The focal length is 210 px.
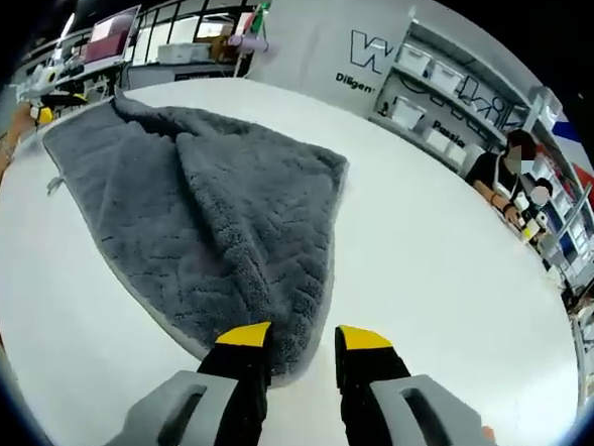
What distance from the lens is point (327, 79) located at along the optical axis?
215.8 centimetres

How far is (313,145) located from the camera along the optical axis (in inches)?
11.82

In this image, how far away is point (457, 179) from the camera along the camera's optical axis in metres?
0.72

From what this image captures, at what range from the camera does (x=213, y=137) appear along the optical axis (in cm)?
22.2

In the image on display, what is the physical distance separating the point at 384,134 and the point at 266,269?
2.587 feet

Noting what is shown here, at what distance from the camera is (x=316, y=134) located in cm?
43.5

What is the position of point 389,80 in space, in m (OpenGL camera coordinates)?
(1.053, 1.648, -1.875)

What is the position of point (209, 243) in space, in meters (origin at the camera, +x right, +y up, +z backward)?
(-0.063, -0.015, -0.144)

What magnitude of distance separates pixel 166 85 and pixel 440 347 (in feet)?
3.33

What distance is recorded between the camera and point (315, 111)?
652mm

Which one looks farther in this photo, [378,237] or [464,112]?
[464,112]

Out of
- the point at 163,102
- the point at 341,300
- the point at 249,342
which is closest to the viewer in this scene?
the point at 249,342

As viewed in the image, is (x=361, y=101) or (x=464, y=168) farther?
(x=361, y=101)

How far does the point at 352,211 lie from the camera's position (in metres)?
0.25

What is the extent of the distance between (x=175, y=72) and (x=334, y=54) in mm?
1794

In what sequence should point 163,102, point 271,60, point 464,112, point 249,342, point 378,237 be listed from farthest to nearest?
1. point 271,60
2. point 464,112
3. point 163,102
4. point 378,237
5. point 249,342

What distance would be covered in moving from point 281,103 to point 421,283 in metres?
0.65

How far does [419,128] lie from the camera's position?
2062 mm

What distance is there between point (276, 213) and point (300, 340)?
10.5 centimetres

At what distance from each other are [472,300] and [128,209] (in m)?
0.39

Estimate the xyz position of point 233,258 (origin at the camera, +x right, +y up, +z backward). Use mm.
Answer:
(-40, -22, -129)

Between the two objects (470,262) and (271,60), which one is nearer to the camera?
(470,262)

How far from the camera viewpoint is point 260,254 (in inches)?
5.72
